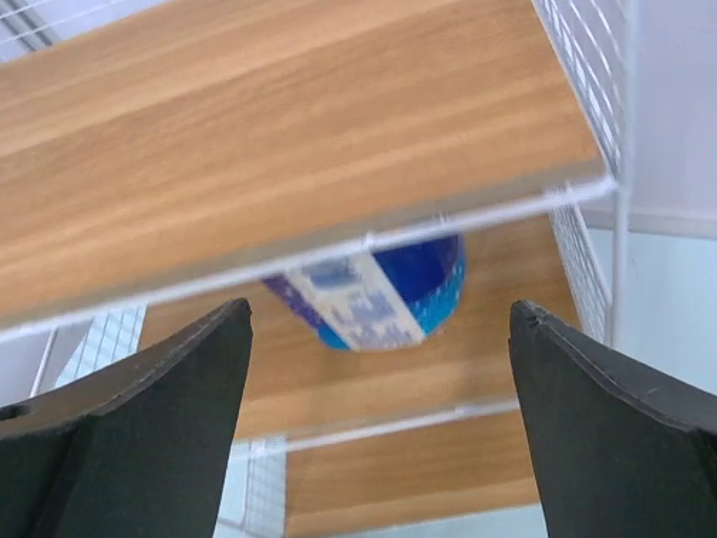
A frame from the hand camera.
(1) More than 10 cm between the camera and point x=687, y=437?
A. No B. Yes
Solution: A
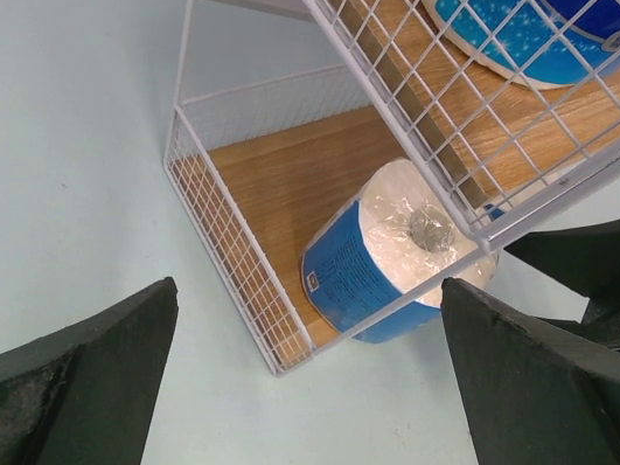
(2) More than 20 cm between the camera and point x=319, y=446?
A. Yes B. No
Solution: A
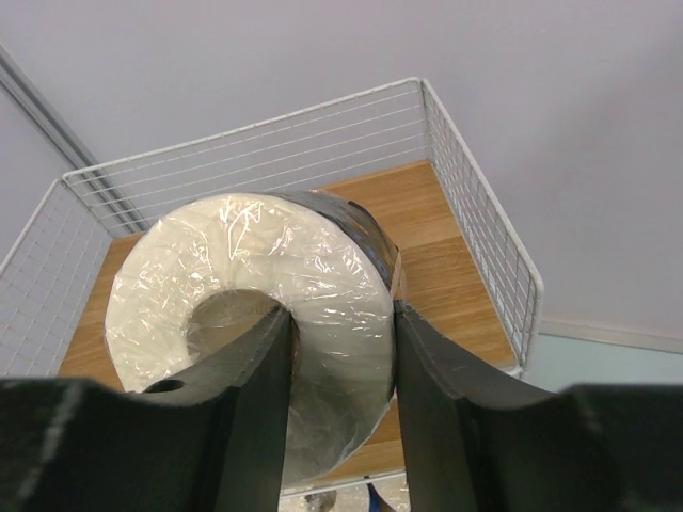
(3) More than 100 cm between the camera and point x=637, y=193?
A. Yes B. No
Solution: B
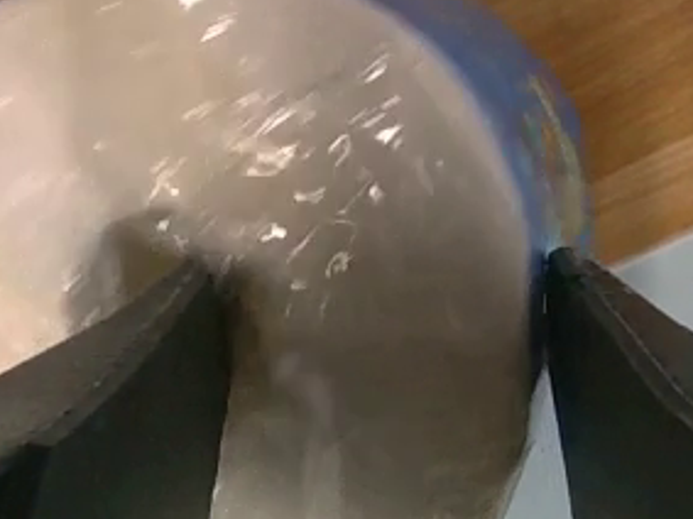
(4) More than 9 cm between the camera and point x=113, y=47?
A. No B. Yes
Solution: B
